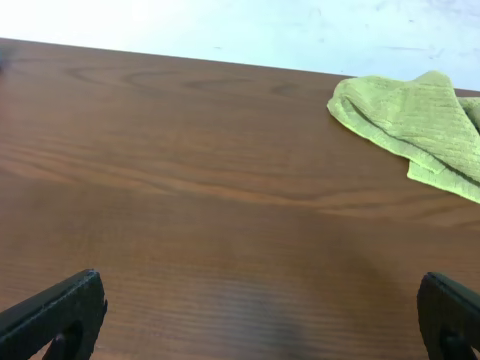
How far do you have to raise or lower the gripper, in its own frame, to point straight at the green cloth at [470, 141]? 4.2 cm down
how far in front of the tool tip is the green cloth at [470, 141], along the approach 27.9 cm
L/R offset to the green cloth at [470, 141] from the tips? 24.0 cm to the right
